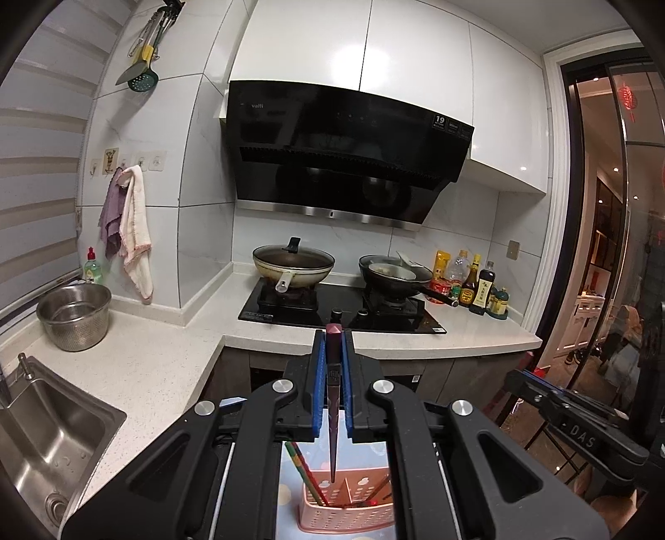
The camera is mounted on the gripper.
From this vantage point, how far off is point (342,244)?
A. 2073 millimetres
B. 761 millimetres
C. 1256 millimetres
C.
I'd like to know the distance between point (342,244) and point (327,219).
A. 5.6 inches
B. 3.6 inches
A.
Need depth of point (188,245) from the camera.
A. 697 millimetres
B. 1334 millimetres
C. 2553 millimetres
A.
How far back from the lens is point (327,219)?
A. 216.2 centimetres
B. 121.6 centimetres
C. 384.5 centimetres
B.
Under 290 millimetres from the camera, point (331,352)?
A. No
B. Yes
B.
